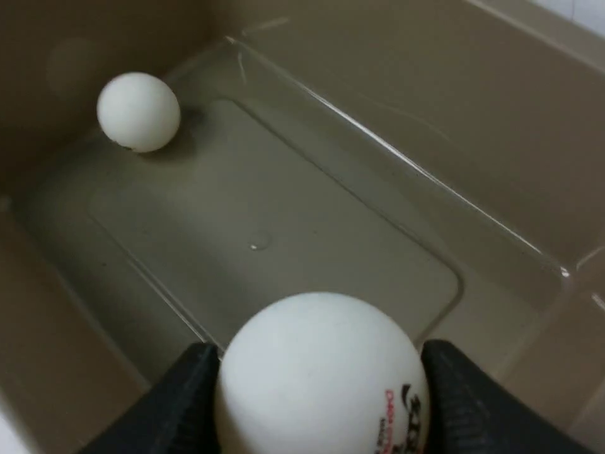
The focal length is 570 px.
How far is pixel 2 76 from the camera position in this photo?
0.277 metres

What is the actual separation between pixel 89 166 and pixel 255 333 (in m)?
0.235

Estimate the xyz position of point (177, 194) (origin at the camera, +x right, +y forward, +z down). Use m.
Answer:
(-0.064, 0.294, -0.017)

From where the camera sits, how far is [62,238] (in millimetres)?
285

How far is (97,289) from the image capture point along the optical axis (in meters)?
0.269

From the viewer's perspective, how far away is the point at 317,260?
26.7cm

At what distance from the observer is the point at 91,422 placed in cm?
18.1

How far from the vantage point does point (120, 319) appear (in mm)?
260

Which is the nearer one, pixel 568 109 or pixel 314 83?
pixel 568 109

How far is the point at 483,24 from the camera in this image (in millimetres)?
222

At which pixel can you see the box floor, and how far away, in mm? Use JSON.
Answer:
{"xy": [275, 239], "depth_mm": 275}

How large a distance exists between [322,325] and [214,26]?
0.283 m

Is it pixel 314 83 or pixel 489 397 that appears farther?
pixel 314 83

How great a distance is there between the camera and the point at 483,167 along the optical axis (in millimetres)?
263

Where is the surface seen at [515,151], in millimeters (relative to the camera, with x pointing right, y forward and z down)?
(91, 244, -32)

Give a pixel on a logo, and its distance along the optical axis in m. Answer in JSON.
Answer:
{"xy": [390, 419], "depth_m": 0.091}

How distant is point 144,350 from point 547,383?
0.163m

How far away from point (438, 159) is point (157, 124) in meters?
0.142

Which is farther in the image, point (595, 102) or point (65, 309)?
point (65, 309)
